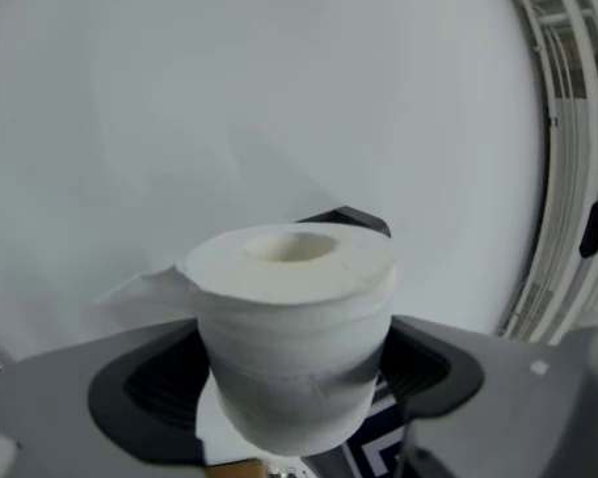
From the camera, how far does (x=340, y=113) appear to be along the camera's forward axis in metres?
0.23

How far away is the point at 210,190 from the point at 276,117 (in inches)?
4.66

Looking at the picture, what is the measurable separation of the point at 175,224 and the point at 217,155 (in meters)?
0.10

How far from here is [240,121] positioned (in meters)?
0.20

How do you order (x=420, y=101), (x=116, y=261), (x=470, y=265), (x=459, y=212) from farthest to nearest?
(x=470, y=265)
(x=459, y=212)
(x=420, y=101)
(x=116, y=261)

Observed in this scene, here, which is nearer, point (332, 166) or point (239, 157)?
point (239, 157)

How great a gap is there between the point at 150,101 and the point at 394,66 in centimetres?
33.6

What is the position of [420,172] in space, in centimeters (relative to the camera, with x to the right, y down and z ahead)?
(21.0, -11.3, 30.1)

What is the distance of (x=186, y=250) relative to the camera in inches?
9.23

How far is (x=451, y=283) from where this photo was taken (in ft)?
1.53

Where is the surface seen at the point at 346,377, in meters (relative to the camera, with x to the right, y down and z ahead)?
(0.019, 0.055, 0.070)

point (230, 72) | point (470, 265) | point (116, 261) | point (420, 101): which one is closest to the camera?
point (230, 72)

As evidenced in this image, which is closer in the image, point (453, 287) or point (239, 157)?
point (239, 157)

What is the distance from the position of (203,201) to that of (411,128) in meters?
0.33

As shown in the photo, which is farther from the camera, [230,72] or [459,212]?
[459,212]

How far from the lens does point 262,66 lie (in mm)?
180

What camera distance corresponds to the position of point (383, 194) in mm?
293

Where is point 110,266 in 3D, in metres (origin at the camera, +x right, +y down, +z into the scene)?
(-0.255, 0.042, 0.206)

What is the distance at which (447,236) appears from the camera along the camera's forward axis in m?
0.39

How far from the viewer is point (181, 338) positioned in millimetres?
67

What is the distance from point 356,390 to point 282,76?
28.8 cm

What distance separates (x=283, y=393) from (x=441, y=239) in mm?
449

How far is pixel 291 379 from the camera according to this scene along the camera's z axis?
63 millimetres
